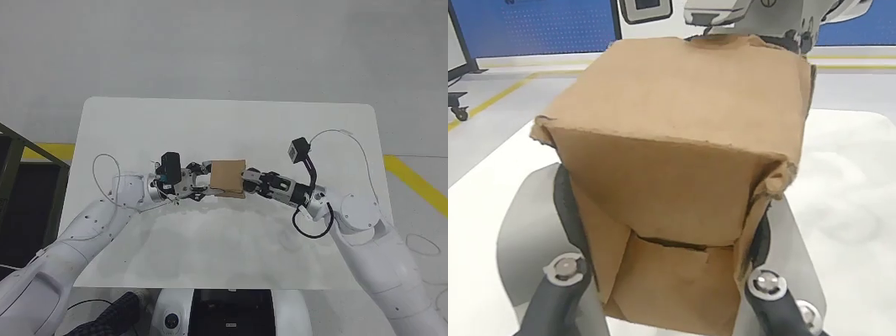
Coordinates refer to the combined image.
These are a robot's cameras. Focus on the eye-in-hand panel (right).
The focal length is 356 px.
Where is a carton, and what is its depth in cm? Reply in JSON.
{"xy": [681, 128], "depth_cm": 10.1}
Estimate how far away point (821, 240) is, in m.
0.334
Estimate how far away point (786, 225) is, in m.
0.105
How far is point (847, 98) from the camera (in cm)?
220.2
